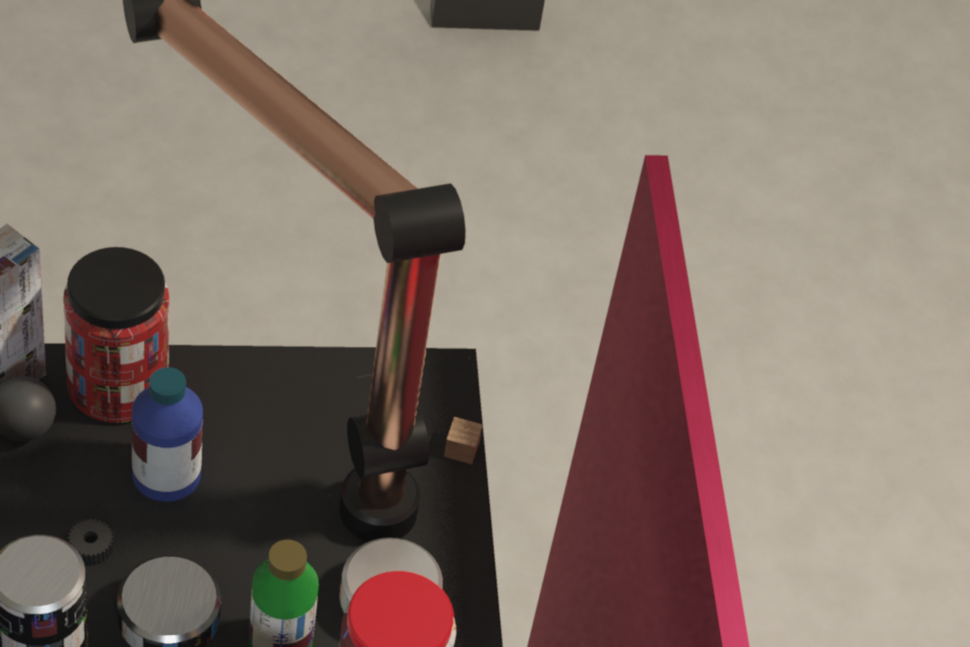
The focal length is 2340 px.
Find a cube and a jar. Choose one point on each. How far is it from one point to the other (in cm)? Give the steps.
Cube: pixel (463, 440), depth ≈ 207.4 cm
Jar: pixel (114, 330), depth ≈ 197.6 cm
Offset across the image ≈ 31.0 cm
Depth offset = 207.4 - 197.6 = 9.8 cm
Total distance = sqrt(offset across the image^2 + depth offset^2) = sqrt(31.0^2 + 9.8^2) = 32.5 cm
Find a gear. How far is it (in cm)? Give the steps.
Position in the image: (94, 535)
Edge pixels: (79, 522), (106, 557)
Span in pixels = sqrt((106 - 79)^2 + (557 - 522)^2) = 44 px
True span ≈ 3.9 cm
Depth = focal length * true span / span in pixels = 2340 * 3.9 / 44 = 207.4 cm
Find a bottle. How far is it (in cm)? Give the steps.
Position in the image: (283, 598)
Edge pixels: (252, 592), (317, 596)
Span in pixels = sqrt((317 - 252)^2 + (596 - 592)^2) = 65 px
True span ≈ 5.2 cm
Depth = focal length * true span / span in pixels = 2340 * 5.2 / 65 = 187.2 cm
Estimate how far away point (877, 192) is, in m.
3.37
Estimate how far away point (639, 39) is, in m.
3.52
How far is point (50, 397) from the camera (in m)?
2.03
